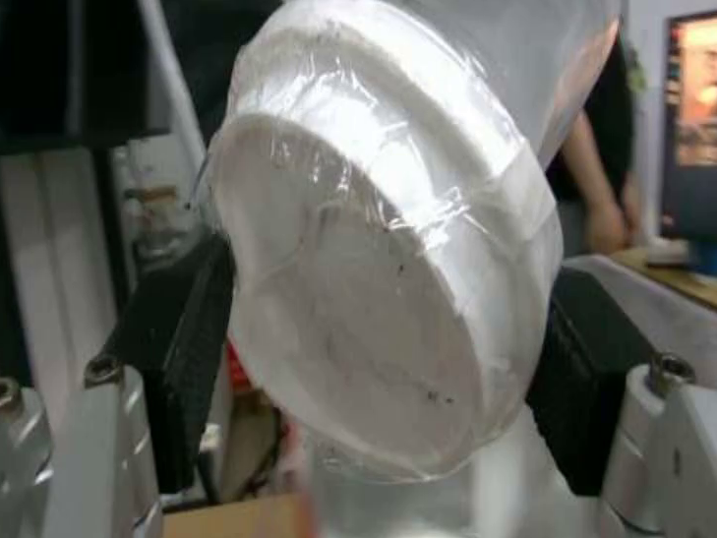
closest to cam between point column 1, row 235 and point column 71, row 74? point column 1, row 235
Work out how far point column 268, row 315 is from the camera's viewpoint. 120 millimetres
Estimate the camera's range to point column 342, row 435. 122 millimetres
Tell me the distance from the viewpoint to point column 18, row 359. 719 millimetres
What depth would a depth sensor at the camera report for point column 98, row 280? 1124 millimetres
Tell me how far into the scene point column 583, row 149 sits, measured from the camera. 1446 millimetres
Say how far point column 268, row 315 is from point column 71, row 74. 856 millimetres
